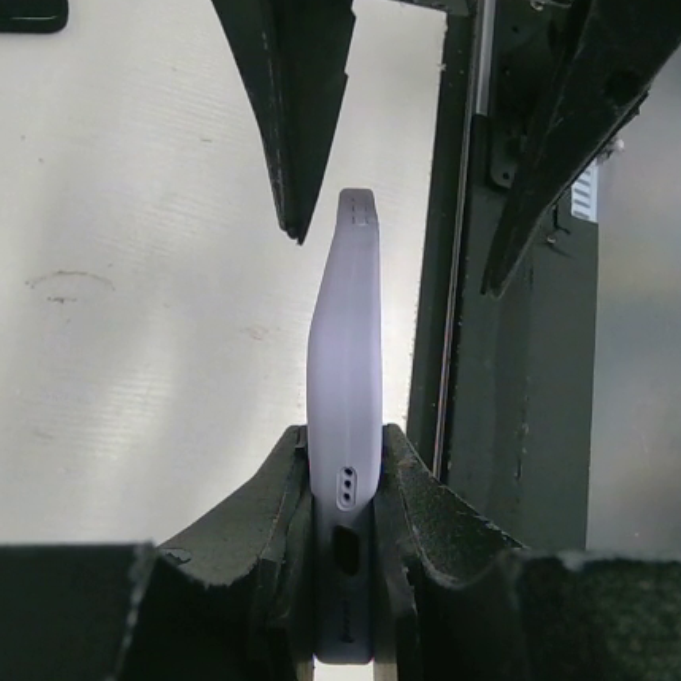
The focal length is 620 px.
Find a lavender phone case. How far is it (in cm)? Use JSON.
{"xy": [350, 318], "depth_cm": 10.5}
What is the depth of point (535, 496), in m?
0.467
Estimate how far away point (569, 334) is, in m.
0.507
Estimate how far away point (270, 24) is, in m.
0.153
